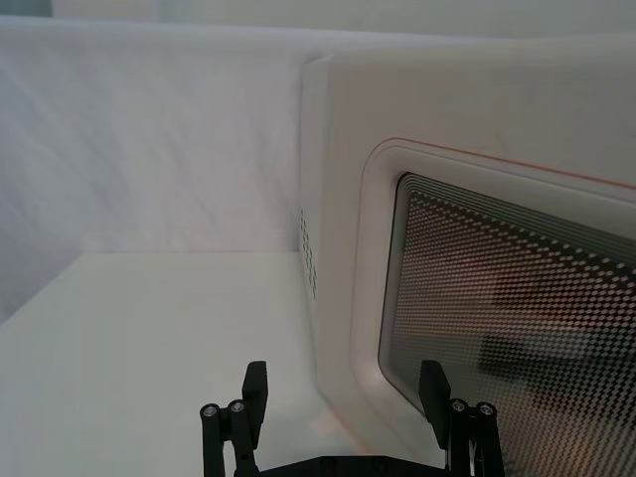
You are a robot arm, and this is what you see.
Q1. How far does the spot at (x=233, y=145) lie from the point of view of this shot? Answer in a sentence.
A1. I'd say 51.2 cm.

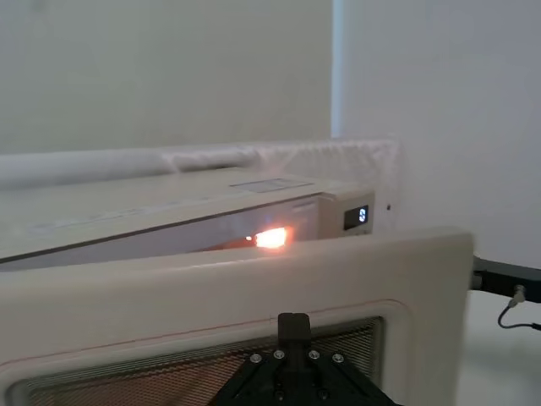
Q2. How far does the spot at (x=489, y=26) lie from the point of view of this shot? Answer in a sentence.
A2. I'd say 81.1 cm.

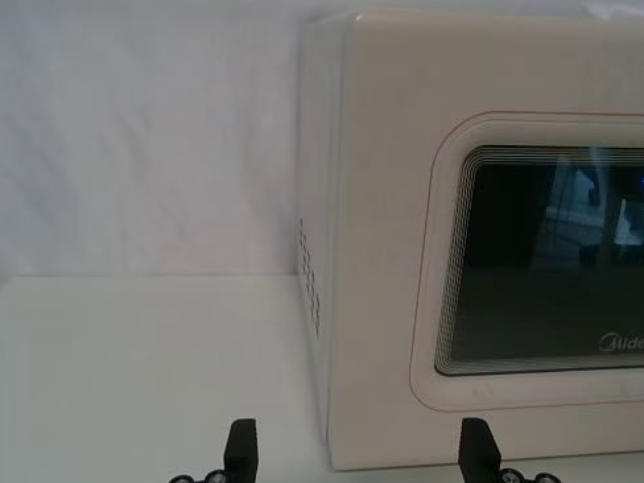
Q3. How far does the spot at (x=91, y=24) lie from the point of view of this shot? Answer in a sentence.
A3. I'd say 46.9 cm.

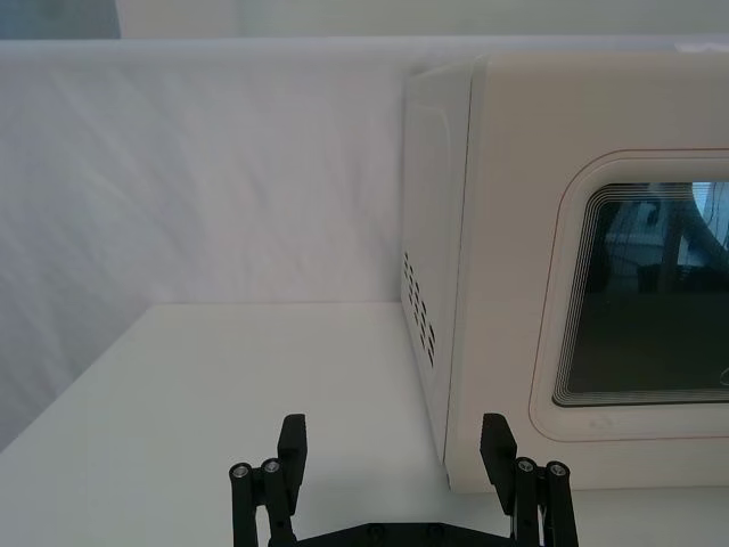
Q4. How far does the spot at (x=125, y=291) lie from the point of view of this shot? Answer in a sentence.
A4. I'd say 54.7 cm.

